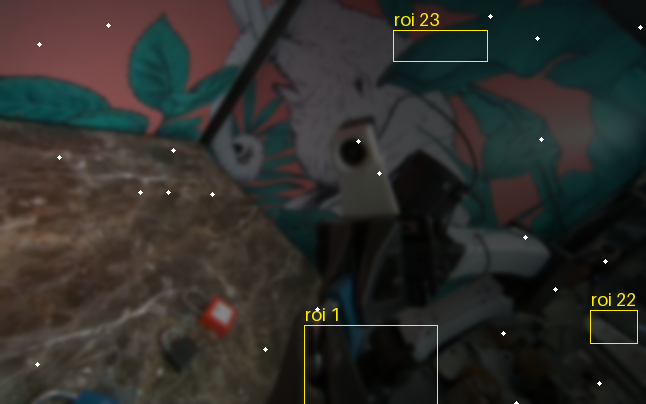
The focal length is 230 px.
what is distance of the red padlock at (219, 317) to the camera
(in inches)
14 in or so.
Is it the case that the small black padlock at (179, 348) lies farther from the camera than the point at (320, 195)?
No.
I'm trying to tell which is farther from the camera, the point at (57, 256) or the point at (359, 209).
The more distant is the point at (57, 256).
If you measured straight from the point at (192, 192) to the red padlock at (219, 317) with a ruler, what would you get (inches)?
12 in
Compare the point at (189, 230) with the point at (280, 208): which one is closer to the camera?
The point at (189, 230), by the look of it.
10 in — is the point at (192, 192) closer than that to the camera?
No.
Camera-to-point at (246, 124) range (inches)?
Maybe 32 in.
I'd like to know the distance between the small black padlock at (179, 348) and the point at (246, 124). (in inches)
About 26 in apart.
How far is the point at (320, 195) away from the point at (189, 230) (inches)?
Best guess: 16 in.
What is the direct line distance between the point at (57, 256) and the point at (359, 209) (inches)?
approx 15 in
